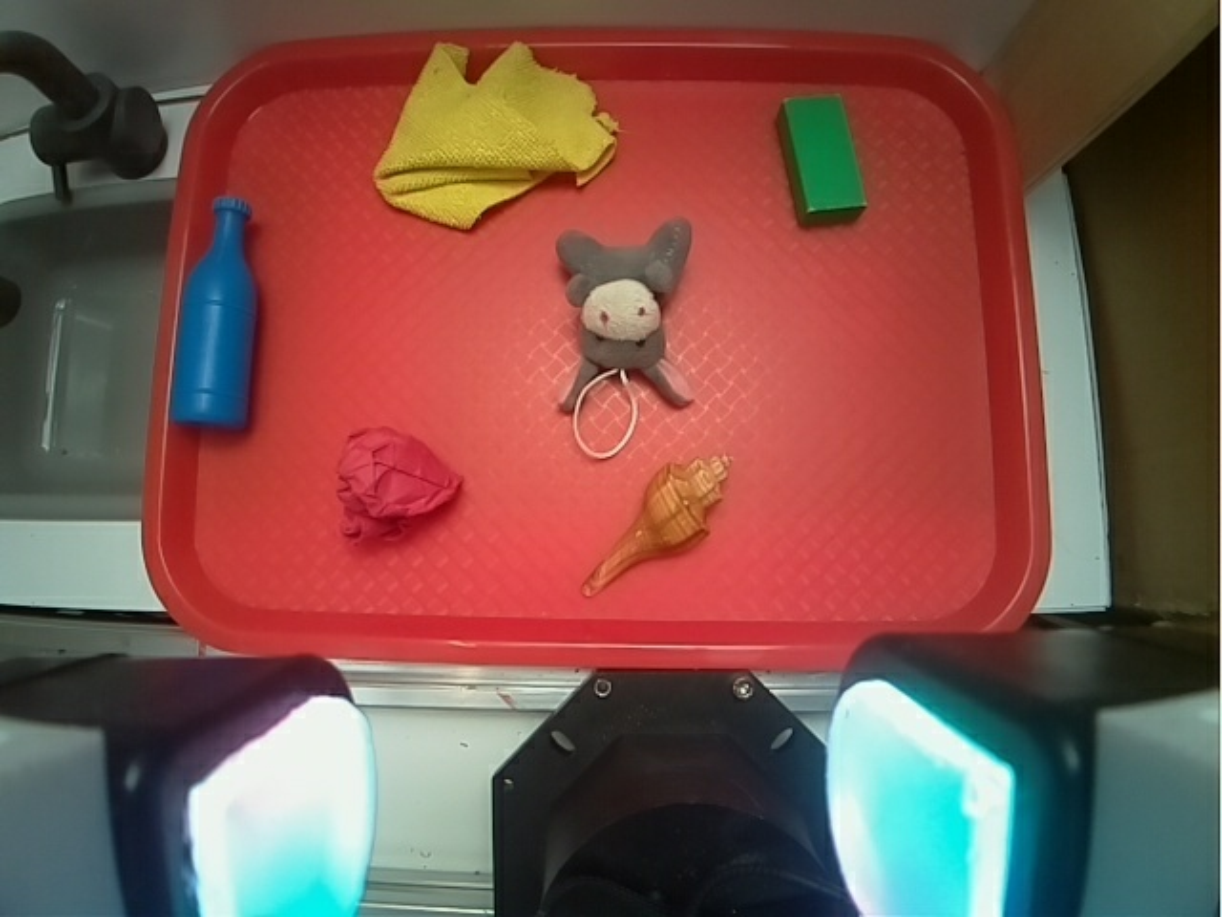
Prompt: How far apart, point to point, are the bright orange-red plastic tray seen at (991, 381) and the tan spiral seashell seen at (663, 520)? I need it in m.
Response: 0.176 m

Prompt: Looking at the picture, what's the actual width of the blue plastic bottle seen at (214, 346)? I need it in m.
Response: 0.034 m

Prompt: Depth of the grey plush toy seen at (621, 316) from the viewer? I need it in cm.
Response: 26.5 cm

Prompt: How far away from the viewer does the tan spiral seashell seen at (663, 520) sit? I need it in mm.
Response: 265 mm

